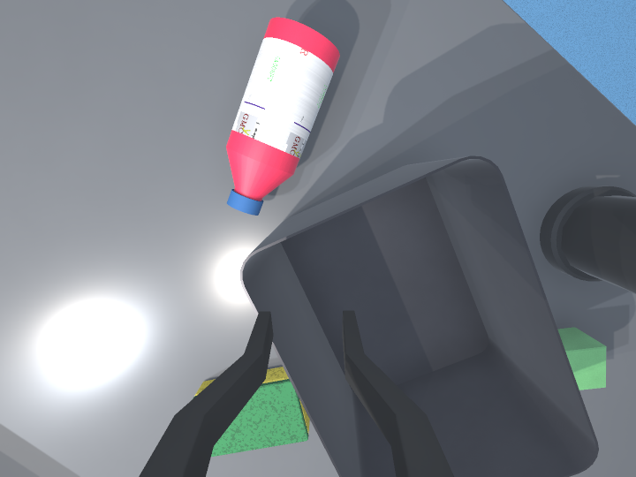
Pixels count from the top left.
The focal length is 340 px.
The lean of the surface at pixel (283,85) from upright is 85°.
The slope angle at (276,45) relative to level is 25°.
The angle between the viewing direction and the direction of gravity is 11°.
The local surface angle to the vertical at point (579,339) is 0°.
